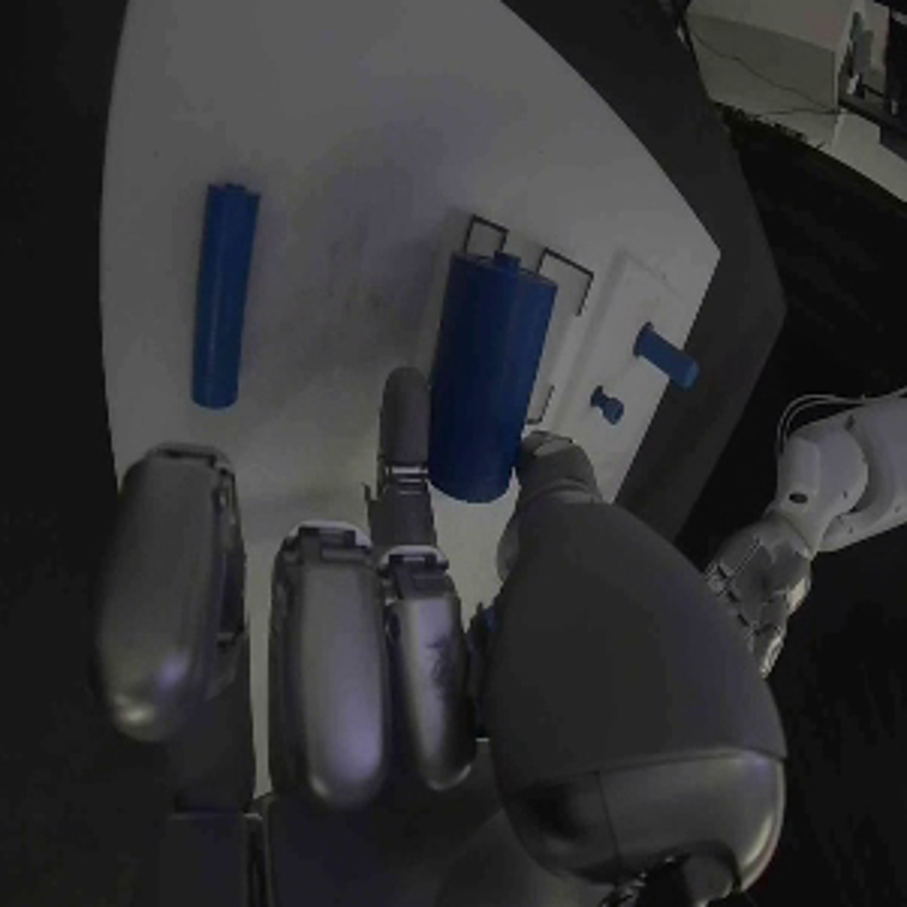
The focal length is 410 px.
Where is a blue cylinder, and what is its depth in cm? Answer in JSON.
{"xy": [230, 218], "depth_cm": 8.5}
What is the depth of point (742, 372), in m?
0.514
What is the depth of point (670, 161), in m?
0.199
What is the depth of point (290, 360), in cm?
13.1
